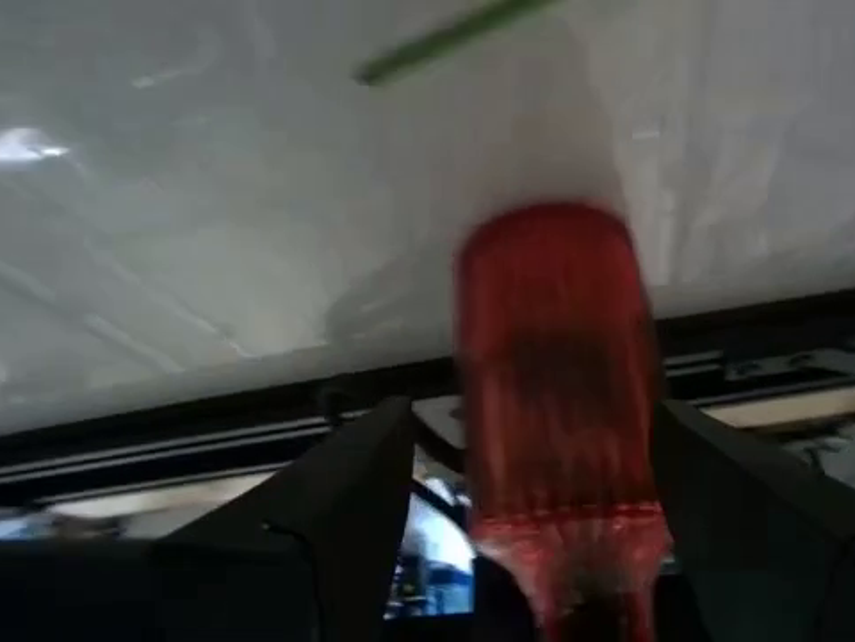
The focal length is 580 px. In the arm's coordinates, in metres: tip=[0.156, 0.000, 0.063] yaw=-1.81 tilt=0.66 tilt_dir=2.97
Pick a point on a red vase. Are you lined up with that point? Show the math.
Red vase: pixel (554, 382)
Where the gripper would land if lowered straight down: (511, 160)
Offset right in the picture ≈ 0.008 m
Offset up in the picture ≈ -0.030 m
Picture right, in the arm's axes = (cos(yaw), sin(yaw)) = (cos(-1.81), sin(-1.81)) = (-0.237, -0.972)
Picture up, in the arm's axes = (-sin(yaw), cos(yaw)) = (0.972, -0.237)
Move = offset right * picture right + offset up * picture up = 0.008 * (-0.237, -0.972) + (-0.030) * (0.972, -0.237) = (-0.031, -0.001) m
Goal = tip + move = (0.156, 0.000) + (-0.031, -0.001) = (0.125, -0.001) m
Distance to move = sqrt((-0.031)^2 + (-0.001)^2) = 0.031 m
Lined up (within 0.02 m)? 0.031 >= 0.02, so no
